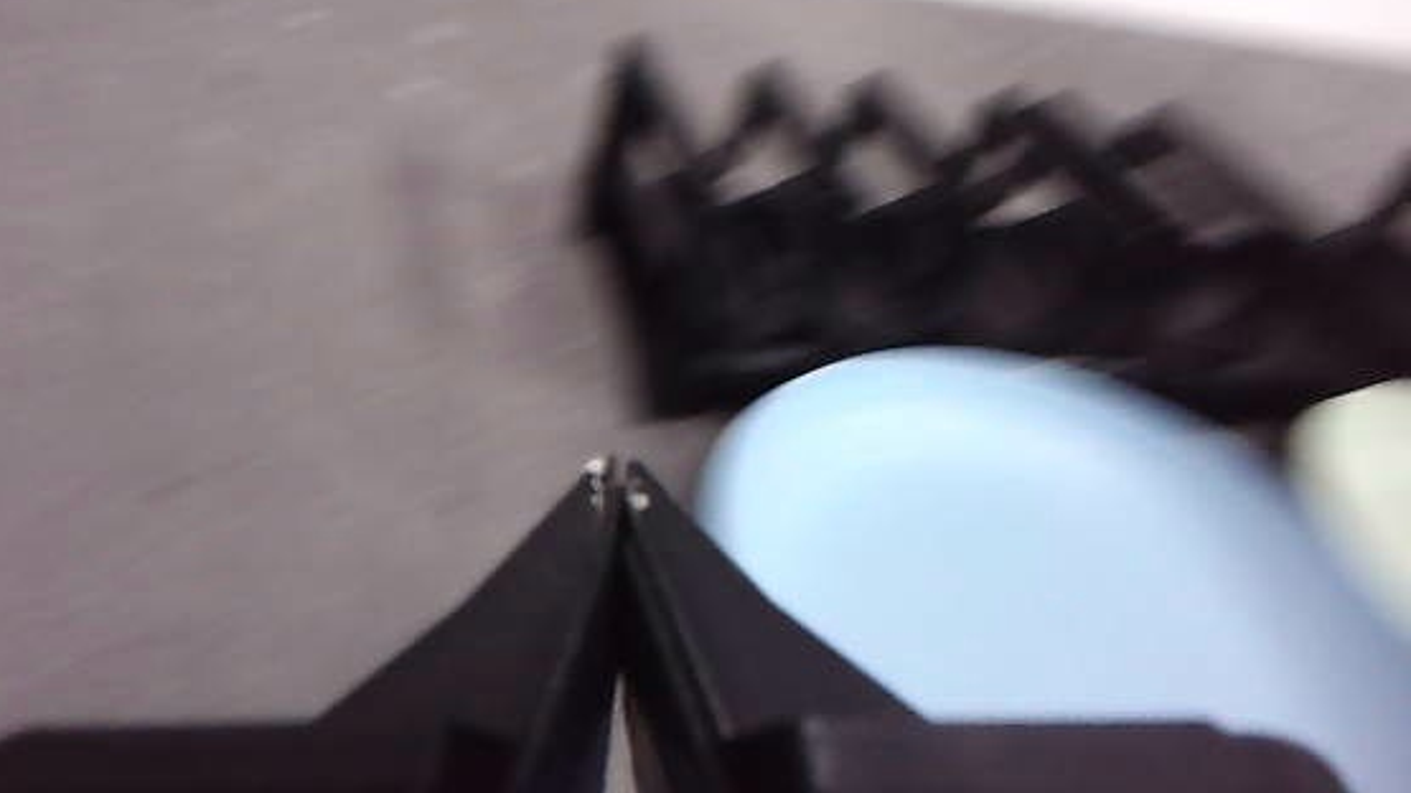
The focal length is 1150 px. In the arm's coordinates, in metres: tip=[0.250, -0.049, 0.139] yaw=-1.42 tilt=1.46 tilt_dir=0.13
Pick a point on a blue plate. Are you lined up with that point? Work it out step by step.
Blue plate: pixel (1005, 537)
Spot straight below the gripper: below the picture
Offset right in the picture ≈ 0.143 m
Offset up in the picture ≈ 0.159 m
Picture right, in the arm's axes = (cos(yaw), sin(yaw)) = (cos(-1.42), sin(-1.42)) = (0.150, -0.989)
Picture up, in the arm's axes = (-sin(yaw), cos(yaw)) = (0.989, 0.150)
Move = offset right * picture right + offset up * picture up = 0.143 * (0.150, -0.989) + 0.159 * (0.989, 0.150) = (0.179, -0.118) m
Target = tip + move = (0.250, -0.049) + (0.179, -0.118) = (0.429, -0.167) m
Distance to move = sqrt(0.179^2 + (-0.118)^2) = 0.214 m
Lined up (within 0.02 m)? 0.214 >= 0.02, so no
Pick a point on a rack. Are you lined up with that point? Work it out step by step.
Rack: pixel (977, 252)
Spot straight below the gripper: below the picture
Offset right in the picture ≈ 0.156 m
Offset up in the picture ≈ 0.284 m
Picture right, in the arm's axes = (cos(yaw), sin(yaw)) = (cos(-1.42), sin(-1.42)) = (0.150, -0.989)
Picture up, in the arm's axes = (-sin(yaw), cos(yaw)) = (0.989, 0.150)
Move = offset right * picture right + offset up * picture up = 0.156 * (0.150, -0.989) + 0.284 * (0.989, 0.150) = (0.304, -0.112) m
Target = tip + move = (0.250, -0.049) + (0.304, -0.112) = (0.554, -0.161) m
Distance to move = sqrt(0.304^2 + (-0.112)^2) = 0.324 m
Lined up (within 0.02 m)? 0.324 >= 0.02, so no
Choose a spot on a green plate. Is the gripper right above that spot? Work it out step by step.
Green plate: pixel (1363, 481)
Spot straight below the gripper: below the picture
Offset right in the picture ≈ 0.283 m
Offset up in the picture ≈ 0.213 m
Picture right, in the arm's axes = (cos(yaw), sin(yaw)) = (cos(-1.42), sin(-1.42)) = (0.150, -0.989)
Picture up, in the arm's axes = (-sin(yaw), cos(yaw)) = (0.989, 0.150)
Move = offset right * picture right + offset up * picture up = 0.283 * (0.150, -0.989) + 0.213 * (0.989, 0.150) = (0.253, -0.248) m
Target = tip + move = (0.250, -0.049) + (0.253, -0.248) = (0.503, -0.297) m
Distance to move = sqrt(0.253^2 + (-0.248)^2) = 0.354 m
Lined up (within 0.02 m)? 0.354 >= 0.02, so no
